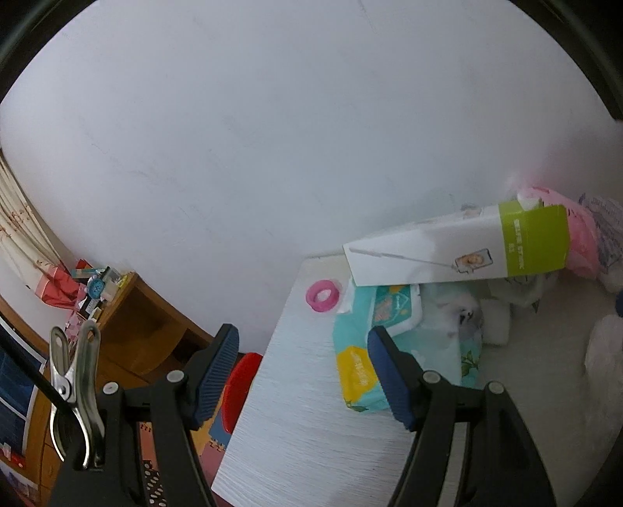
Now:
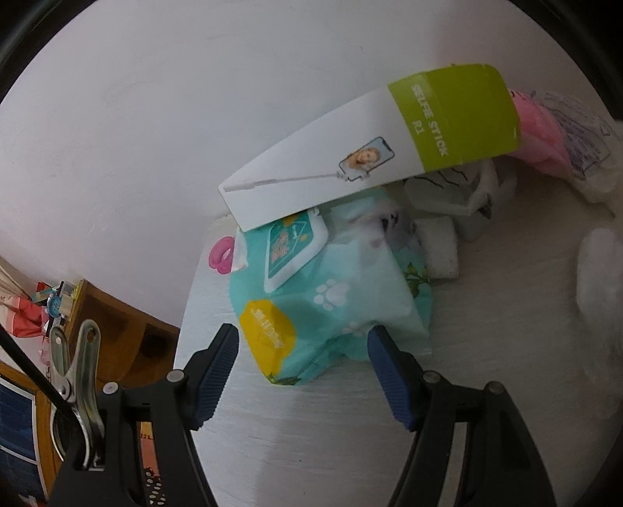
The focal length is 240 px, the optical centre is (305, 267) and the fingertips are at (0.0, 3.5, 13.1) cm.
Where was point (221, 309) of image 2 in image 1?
[314, 342]
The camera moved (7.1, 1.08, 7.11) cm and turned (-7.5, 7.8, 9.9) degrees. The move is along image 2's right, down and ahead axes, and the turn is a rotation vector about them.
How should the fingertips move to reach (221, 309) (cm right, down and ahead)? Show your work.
In image 1: (314, 342)
Lens distortion: too large to triangulate
Estimated depth ≈ 22.9 cm
Right of the camera ≈ -8.5 cm
Down from the camera ≈ 4.2 cm
Offset = (right, down, depth) - fingertips = (-8.5, 4.2, 22.9) - (0.0, 3.5, 13.1) = (-8.5, 0.7, 9.8) cm
Between the fingers? no
